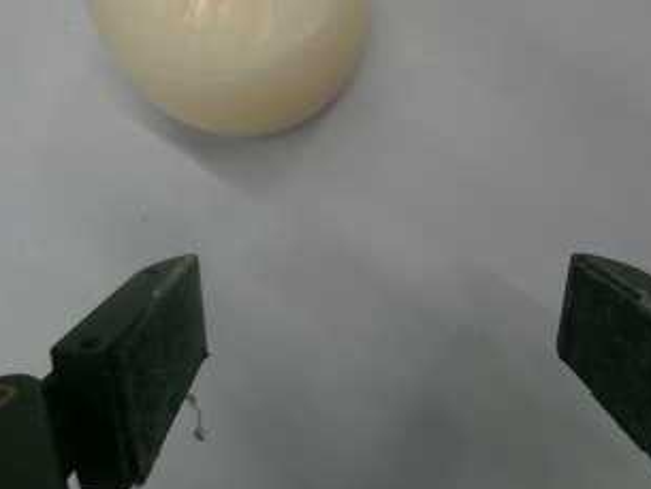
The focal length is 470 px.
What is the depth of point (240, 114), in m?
0.105
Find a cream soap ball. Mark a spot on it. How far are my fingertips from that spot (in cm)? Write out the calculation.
Where the fingertips would meet: at (381, 283), depth ~ 11.2 cm
Cream soap ball: at (240, 65), depth ~ 9.8 cm
Ahead = object depth - fingertip depth = 9.8 - 11.2 = -1.4 cm
Right of the fingertips ~ -3.1 cm
Down from the fingertips ~ -4.7 cm
Straight-line distance = sqrt(ahead**2 + right**2 + down**2) = sqrt((-1.4)**2 + (-3.1)**2 + (-4.7)**2) = 5.8 cm
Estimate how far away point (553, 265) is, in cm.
12.1
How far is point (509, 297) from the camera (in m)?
0.122
